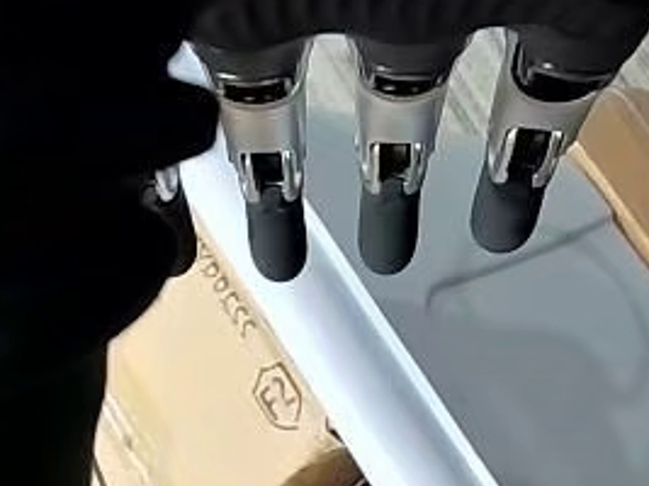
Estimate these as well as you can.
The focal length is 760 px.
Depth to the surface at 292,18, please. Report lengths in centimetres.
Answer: That's 8.3 cm.
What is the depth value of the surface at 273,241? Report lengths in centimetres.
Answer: That's 17.1 cm.
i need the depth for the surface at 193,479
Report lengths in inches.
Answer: The camera is 13.2 in from the surface at 193,479.
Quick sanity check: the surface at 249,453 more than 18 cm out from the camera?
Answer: Yes.
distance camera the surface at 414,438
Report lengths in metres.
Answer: 0.198 m, roughly.
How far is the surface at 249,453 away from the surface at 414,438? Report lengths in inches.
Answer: I get 4.7 in.
